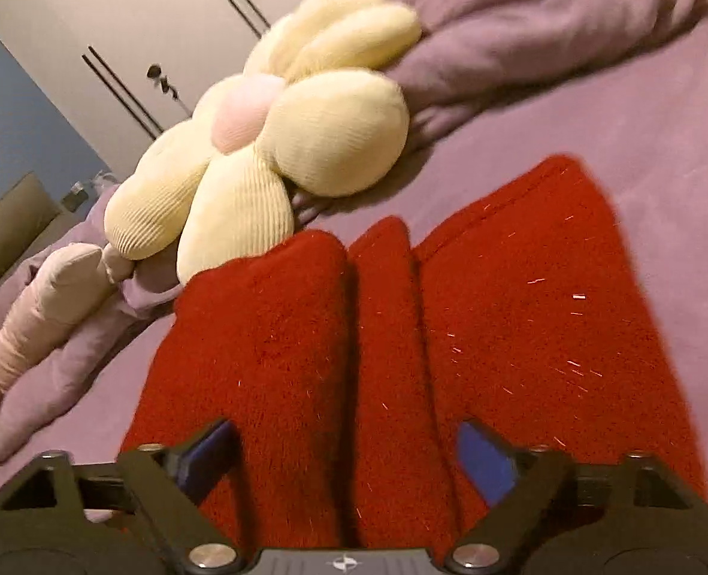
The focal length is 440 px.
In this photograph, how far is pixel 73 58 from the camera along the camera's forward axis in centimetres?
181.8

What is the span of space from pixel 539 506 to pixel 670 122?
30.9 centimetres

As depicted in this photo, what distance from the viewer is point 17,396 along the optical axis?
2.129 ft

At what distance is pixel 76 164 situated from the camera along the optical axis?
207.9 centimetres

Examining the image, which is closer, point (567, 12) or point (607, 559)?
point (607, 559)

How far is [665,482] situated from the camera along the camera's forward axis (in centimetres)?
6.9

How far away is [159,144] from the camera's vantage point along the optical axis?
0.64 metres

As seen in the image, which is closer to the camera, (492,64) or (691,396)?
(691,396)

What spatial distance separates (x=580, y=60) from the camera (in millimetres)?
361

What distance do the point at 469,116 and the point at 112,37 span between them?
2156 millimetres

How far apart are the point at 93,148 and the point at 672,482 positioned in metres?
2.77

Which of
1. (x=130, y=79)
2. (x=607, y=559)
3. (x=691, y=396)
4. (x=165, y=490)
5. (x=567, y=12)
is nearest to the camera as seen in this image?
(x=607, y=559)

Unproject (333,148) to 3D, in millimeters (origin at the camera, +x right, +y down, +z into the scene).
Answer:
(-19, -136, 424)

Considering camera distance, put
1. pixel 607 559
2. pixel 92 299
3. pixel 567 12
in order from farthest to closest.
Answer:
pixel 92 299 → pixel 567 12 → pixel 607 559

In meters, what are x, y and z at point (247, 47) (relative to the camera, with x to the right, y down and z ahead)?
(-0.473, -1.099, 1.783)

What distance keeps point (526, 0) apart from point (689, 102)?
223 millimetres

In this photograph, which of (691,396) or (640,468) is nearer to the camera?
(640,468)

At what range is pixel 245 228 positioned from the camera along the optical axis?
47.4cm

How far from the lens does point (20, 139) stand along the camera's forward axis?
1.78 meters

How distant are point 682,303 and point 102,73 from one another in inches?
99.42

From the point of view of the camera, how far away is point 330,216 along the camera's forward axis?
48.4 centimetres

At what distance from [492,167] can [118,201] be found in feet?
1.63

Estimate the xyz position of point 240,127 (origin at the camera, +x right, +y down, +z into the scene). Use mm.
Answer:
(-149, -214, 556)
